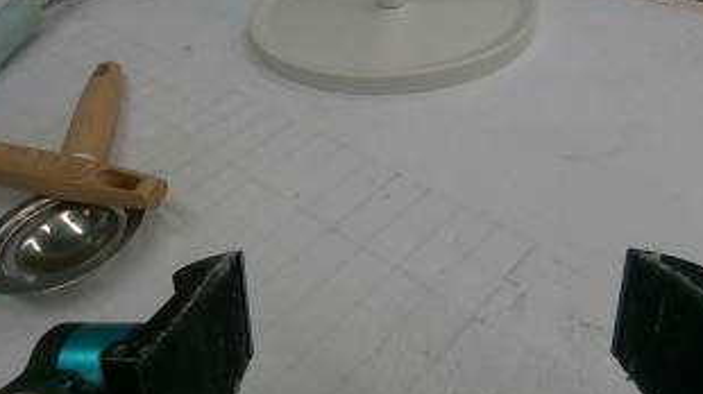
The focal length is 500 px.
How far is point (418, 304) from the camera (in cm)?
19.7
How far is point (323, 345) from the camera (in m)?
0.19
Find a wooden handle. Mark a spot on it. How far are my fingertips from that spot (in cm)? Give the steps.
Where the fingertips would meet: at (420, 288), depth: about 11.2 cm
Wooden handle: at (51, 175), depth: about 22.1 cm
Forward = object depth - fingertip depth = 22.1 - 11.2 = 10.9 cm
Right of the fingertips: about -15.8 cm
Down from the fingertips: about -4.4 cm
Total distance = sqrt(forward^2 + right^2 + down^2) = sqrt(10.9^2 + (-15.8)^2 + (-4.4)^2) = 19.7 cm
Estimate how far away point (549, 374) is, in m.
0.17
